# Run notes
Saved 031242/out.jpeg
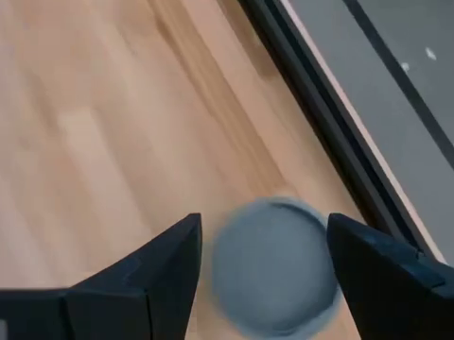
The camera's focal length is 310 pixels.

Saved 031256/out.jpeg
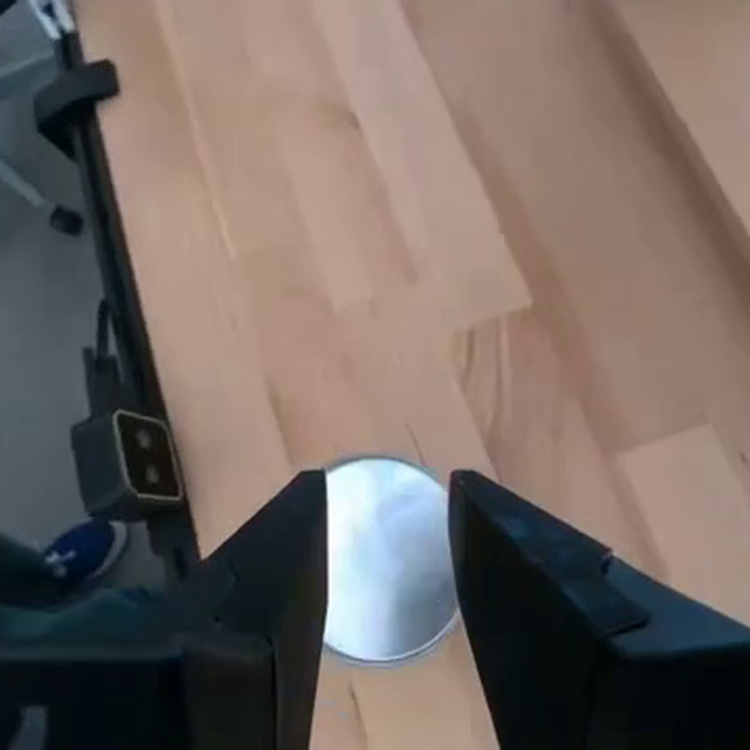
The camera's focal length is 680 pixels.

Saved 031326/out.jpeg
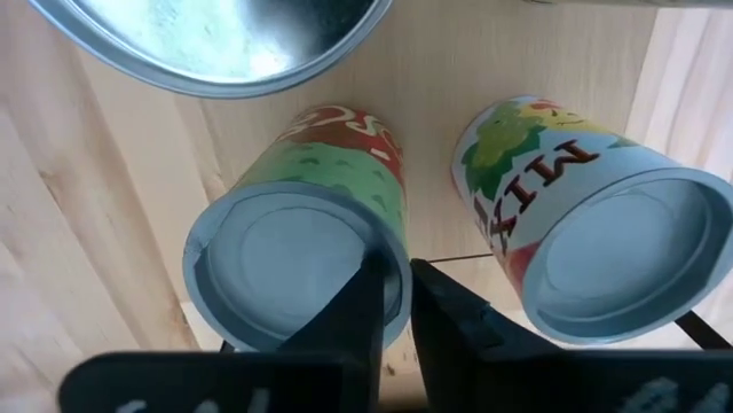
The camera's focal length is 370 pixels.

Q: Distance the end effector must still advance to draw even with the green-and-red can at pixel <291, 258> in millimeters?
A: ~8 mm
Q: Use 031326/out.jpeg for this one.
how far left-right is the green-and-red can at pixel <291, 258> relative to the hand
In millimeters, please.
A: 33 mm to the left
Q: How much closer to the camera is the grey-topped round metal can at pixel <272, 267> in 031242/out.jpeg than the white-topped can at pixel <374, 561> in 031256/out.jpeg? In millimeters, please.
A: 58 mm
